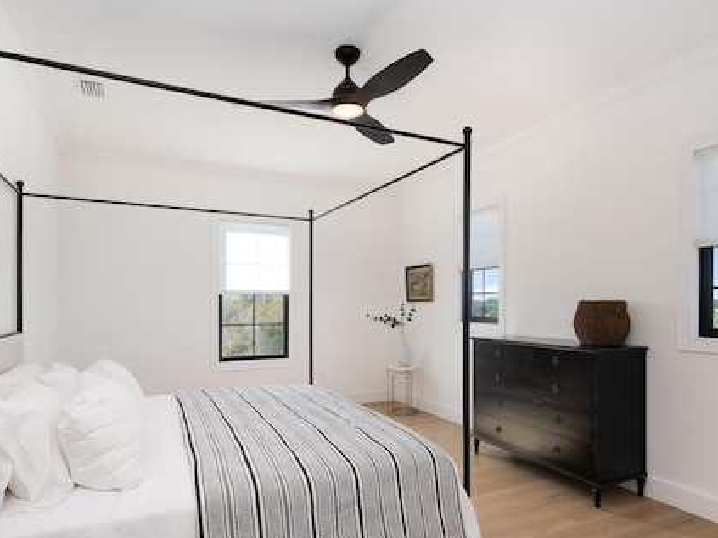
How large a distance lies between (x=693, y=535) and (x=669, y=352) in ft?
3.49

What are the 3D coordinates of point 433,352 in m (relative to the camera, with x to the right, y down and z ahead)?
(0.83, 0.96, 5.06)

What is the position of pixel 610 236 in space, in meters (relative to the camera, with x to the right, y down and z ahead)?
(1.80, -0.22, 3.32)

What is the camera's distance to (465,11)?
2386mm

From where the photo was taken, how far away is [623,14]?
2.46 metres

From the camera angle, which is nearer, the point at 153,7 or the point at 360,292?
the point at 153,7

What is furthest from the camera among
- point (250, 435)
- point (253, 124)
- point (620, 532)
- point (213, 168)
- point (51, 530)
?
point (213, 168)

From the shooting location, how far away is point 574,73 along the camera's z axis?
3.08 meters

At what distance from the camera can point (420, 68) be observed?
2.21 metres

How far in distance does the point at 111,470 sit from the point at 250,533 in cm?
55

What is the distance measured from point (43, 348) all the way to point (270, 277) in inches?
88.4

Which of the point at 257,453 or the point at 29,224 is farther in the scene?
the point at 29,224

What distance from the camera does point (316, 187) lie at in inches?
212

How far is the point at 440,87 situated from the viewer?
10.5 feet

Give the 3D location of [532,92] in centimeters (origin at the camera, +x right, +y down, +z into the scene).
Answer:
(122, -124, 333)

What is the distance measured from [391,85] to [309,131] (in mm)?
1664

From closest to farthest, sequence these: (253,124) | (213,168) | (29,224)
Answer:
(29,224)
(253,124)
(213,168)

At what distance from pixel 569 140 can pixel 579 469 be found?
2437mm

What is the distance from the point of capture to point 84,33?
250cm

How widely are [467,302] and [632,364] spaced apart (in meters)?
1.67

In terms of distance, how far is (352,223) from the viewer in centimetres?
555

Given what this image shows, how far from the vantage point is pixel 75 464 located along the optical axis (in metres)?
1.51

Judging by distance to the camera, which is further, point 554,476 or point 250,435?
point 554,476
